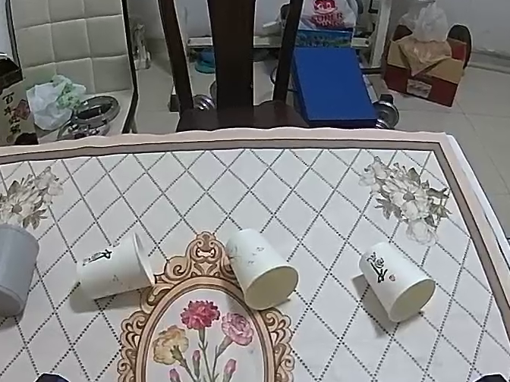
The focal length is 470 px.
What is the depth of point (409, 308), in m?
0.563
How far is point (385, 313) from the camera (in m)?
0.586
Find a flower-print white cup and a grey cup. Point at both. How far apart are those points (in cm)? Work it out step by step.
Flower-print white cup: pixel (398, 281), depth ≈ 54.6 cm
Grey cup: pixel (2, 278), depth ≈ 51.6 cm
Gap in the image plane ≈ 48.9 cm
Depth gap = 54.6 − 51.6 = 3.0 cm
Total distance = √(gap in the image plane² + depth gap²) = √(48.9² + 3.0²) = 49.0 cm
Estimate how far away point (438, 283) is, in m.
0.618
